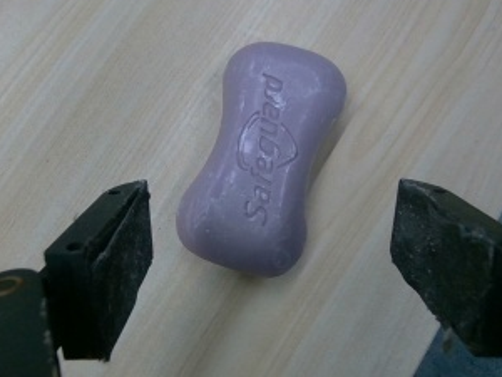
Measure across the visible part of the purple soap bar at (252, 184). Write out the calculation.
Real span ~ 9.0 cm
Edges: (229, 267), (292, 47)
Apparent span = sqrt((292 - 229)**2 + (267 - 47)**2) = 229 px
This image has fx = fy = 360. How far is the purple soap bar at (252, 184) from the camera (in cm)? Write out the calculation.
Depth = focal length * real span / apparent span = 360 * 9.0 / 229 = 14.1 cm
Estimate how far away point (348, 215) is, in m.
0.161
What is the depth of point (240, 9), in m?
0.181
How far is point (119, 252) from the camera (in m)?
0.077
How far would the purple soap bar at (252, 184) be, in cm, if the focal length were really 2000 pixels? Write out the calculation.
Depth = focal length * real span / apparent span = 2000 * 9.0 / 229 = 78.6 cm
